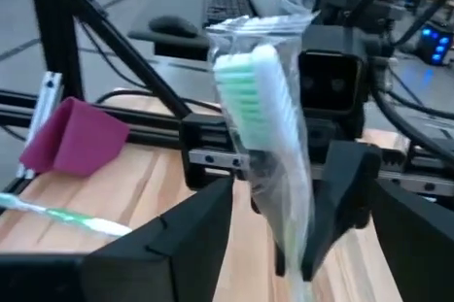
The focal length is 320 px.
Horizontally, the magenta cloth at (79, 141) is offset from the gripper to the left.
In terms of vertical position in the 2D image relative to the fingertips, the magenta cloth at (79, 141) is further up.
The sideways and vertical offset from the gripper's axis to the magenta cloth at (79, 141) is 27.5 centimetres left and 10.0 centimetres down.
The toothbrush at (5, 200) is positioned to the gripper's left.
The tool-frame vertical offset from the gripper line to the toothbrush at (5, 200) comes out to 14.7 centimetres down.
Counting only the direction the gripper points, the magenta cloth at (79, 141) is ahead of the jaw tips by 30.3 centimetres.
